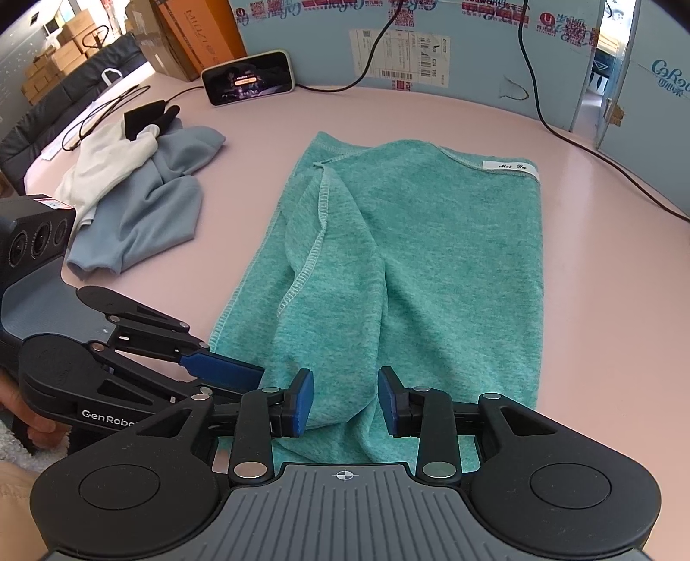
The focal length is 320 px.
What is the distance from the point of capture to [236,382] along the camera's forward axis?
0.196 meters

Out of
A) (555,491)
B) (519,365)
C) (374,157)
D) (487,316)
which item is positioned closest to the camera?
(555,491)

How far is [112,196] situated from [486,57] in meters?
0.472

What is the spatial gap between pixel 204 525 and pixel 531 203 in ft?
0.908

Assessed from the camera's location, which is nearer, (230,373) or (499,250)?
(230,373)

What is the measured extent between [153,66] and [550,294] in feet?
3.745

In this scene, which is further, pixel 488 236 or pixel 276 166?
pixel 276 166

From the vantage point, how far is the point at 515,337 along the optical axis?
0.625ft

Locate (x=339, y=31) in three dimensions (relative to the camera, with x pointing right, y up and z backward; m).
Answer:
(-0.009, 0.343, -0.310)

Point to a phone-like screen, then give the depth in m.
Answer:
(248, 76), 0.390 m

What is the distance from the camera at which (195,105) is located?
1.514ft

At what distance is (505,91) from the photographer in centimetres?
29.8

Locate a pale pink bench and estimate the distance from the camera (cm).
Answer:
(431, 112), 33.6 cm

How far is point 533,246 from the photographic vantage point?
0.209 m

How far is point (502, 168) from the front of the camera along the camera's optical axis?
0.785ft

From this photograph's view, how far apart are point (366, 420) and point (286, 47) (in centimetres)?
47.3

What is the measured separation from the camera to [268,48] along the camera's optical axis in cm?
36.1

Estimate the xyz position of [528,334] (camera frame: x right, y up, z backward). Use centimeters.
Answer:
(12.1, -2.4, -18.8)

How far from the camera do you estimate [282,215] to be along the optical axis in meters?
0.264

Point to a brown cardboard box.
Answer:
[193, 34]

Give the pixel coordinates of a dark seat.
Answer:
(51, 112)
